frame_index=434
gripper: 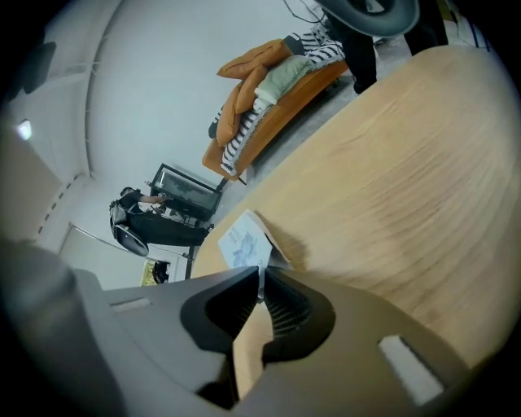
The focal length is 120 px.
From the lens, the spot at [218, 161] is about 108.9cm away.
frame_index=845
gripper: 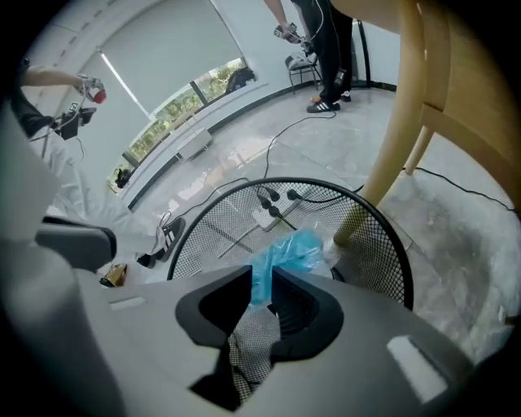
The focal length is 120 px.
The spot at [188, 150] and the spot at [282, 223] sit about 132.3cm from each other.
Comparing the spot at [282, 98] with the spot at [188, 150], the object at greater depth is the spot at [282, 98].
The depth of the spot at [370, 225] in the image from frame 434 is 7.2cm.
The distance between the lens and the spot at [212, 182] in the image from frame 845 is 73.5cm.
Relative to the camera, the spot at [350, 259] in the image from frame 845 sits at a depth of 26.1cm.
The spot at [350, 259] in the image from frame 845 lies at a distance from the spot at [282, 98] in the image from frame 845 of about 212.7cm.
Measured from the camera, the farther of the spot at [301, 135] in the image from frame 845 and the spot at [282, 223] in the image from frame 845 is the spot at [301, 135] in the image from frame 845.
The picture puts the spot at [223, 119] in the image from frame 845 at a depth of 159.3cm.
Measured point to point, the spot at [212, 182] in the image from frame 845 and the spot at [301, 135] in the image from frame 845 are 62.9cm apart.
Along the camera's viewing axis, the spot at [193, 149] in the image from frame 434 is 147.1cm out.
